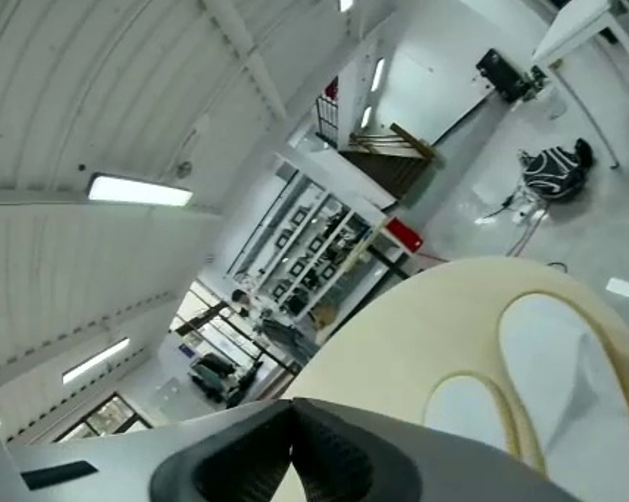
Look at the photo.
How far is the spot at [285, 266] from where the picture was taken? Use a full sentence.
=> The spot at [285, 266] has a depth from the camera of 3.439 meters.
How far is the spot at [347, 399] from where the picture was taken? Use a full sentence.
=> The spot at [347, 399] has a depth from the camera of 0.429 meters.
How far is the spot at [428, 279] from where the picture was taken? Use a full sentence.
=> The spot at [428, 279] has a depth from the camera of 0.545 meters.
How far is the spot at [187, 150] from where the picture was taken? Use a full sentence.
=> The spot at [187, 150] has a depth from the camera of 2.276 meters.
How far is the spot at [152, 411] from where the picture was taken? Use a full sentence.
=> The spot at [152, 411] has a depth from the camera of 2.941 meters.
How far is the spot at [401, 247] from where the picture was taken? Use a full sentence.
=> The spot at [401, 247] has a depth from the camera of 3.011 meters.
